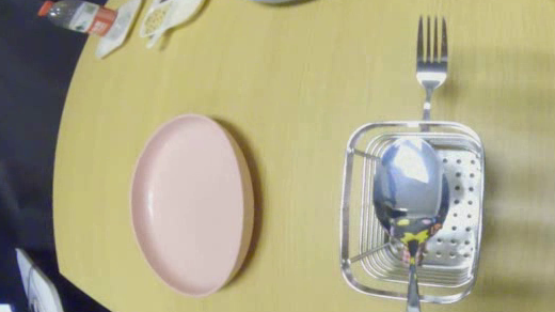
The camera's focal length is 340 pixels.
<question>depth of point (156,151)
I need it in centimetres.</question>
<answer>around 42.5 cm</answer>
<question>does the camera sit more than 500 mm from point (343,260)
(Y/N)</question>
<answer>N</answer>
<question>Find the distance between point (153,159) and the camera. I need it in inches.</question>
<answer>around 16.9 in</answer>
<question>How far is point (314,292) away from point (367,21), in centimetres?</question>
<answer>around 30.4 cm</answer>
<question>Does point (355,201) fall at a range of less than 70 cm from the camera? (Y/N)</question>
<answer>Y</answer>
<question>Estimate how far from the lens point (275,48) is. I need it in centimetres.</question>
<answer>around 37.3 cm</answer>
